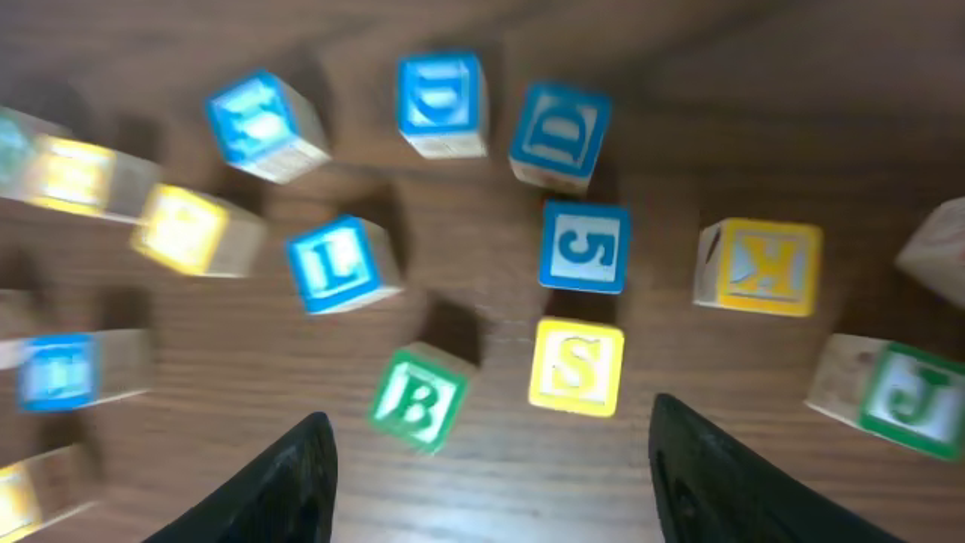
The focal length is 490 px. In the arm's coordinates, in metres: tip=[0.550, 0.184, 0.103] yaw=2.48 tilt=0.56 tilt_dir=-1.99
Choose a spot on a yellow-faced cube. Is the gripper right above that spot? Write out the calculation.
Yellow-faced cube: pixel (578, 359)
Where the gripper would land: (518, 382)
Offset right in the image ≈ 0.023 m
Offset up in the image ≈ 0.011 m
Image right, in the arm's axes = (cos(yaw), sin(yaw)) = (cos(2.48), sin(2.48)) = (-0.789, 0.614)
Image up, in the arm's axes = (-sin(yaw), cos(yaw)) = (-0.614, -0.789)
Move = offset right * image right + offset up * image up = 0.023 * (-0.789, 0.614) + 0.011 * (-0.614, -0.789) = (-0.025, 0.005) m
New position = tip + move = (0.550, 0.184) + (-0.025, 0.005) = (0.525, 0.189) m
Length of the move = sqrt((-0.025)^2 + 0.005^2) = 0.025 m
Lined up (within 0.02 m)? 0.025 >= 0.02, so no
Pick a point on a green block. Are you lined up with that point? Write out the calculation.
Green block: pixel (419, 394)
Where the gripper would land: (518, 382)
Offset right in the image ≈ -0.034 m
Offset up in the image ≈ -0.002 m
Image right, in the arm's axes = (cos(yaw), sin(yaw)) = (cos(2.48), sin(2.48)) = (-0.789, 0.614)
Image up, in the arm's axes = (-sin(yaw), cos(yaw)) = (-0.614, -0.789)
Move = offset right * image right + offset up * image up = -0.034 * (-0.789, 0.614) + (-0.002) * (-0.614, -0.789) = (0.028, -0.019) m
New position = tip + move = (0.550, 0.184) + (0.028, -0.019) = (0.578, 0.165) m
Length of the move = sqrt(0.028^2 + (-0.019)^2) = 0.034 m
Lined up (within 0.02 m)? 0.034 >= 0.02, so no
